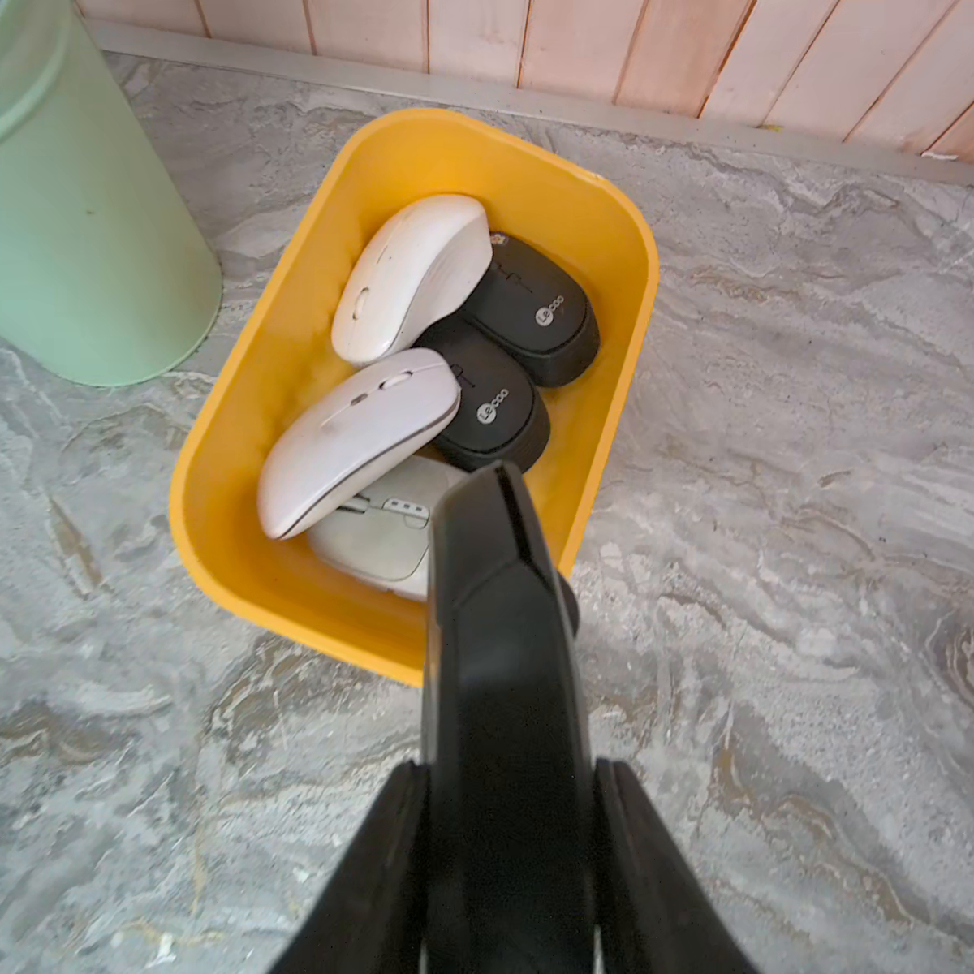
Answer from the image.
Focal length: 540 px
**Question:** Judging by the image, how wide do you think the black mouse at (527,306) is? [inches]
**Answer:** 2.9

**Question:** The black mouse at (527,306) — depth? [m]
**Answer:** 0.293

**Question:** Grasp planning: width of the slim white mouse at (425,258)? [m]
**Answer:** 0.055

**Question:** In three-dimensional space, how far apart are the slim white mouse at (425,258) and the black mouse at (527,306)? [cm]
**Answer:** 5.8

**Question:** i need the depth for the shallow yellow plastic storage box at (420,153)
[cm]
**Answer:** 28.6

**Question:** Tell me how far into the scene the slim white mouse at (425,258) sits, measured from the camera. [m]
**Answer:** 0.270

